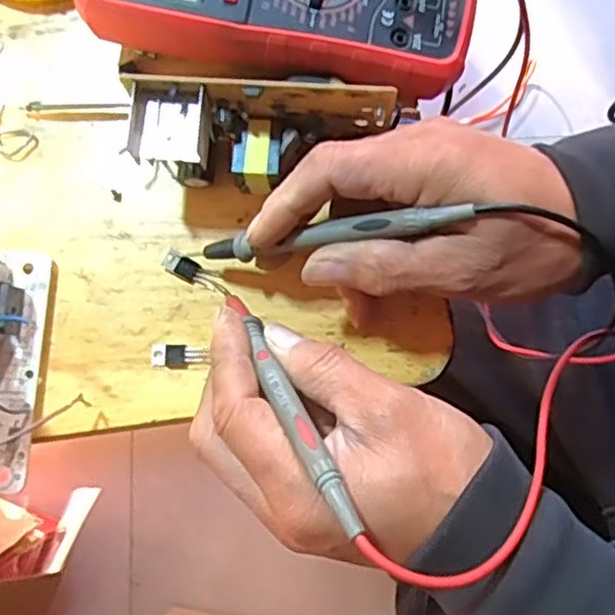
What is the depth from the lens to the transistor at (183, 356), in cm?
33.0
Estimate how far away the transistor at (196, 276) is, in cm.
33.8
